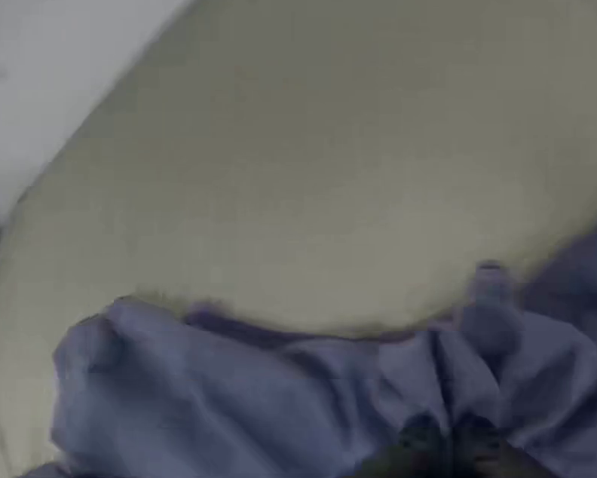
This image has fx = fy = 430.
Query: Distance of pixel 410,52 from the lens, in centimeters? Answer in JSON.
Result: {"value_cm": 25.9}
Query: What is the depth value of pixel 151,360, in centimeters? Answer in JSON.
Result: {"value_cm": 29.7}
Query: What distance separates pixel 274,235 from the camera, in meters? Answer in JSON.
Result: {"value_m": 0.276}
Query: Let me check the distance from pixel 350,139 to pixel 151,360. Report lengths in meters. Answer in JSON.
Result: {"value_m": 0.204}
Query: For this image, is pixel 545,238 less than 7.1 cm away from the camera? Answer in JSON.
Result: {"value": false}
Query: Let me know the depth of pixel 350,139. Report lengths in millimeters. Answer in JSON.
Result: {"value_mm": 262}
